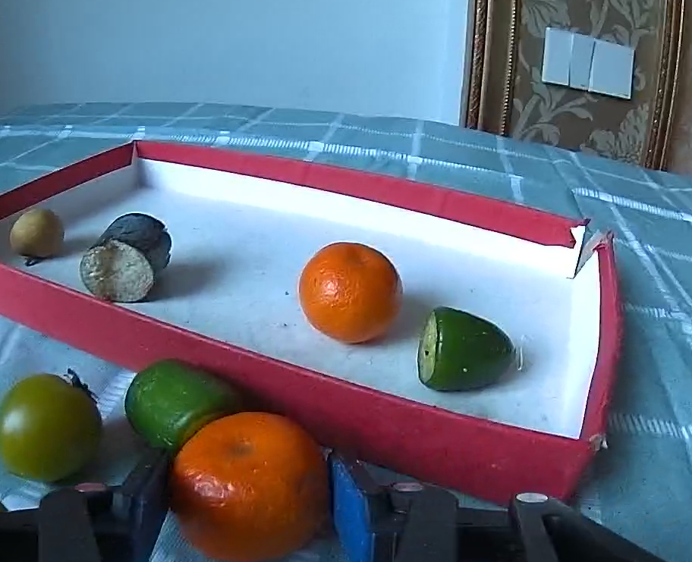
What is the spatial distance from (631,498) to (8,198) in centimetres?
34.9

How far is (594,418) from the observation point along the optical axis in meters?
0.171

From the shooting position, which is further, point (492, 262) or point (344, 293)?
point (492, 262)

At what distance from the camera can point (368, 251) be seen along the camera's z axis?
0.243 m

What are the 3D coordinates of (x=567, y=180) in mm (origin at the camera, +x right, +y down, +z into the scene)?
(215, -97, 513)

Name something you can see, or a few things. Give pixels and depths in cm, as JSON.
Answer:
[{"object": "small brown fruit", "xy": [36, 230], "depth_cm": 27.4}, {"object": "green chunk", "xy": [174, 402], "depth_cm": 16.2}, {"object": "red tray", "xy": [414, 430], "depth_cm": 16.7}, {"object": "green half fruit", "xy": [463, 349], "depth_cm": 21.2}]

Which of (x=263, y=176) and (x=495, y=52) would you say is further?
(x=495, y=52)

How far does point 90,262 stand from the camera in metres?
0.238

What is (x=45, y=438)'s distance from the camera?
148mm

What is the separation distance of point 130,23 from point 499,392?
842 millimetres

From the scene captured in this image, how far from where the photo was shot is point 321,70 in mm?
875

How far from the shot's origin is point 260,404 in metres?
0.185

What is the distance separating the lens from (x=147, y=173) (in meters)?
0.395

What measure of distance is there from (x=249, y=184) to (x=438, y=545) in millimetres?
322

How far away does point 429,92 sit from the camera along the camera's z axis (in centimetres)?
90.8

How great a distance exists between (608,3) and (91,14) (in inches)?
33.07

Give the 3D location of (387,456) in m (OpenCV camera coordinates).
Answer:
(0.014, 0.056, 0.178)

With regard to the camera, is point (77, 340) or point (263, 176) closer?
point (77, 340)
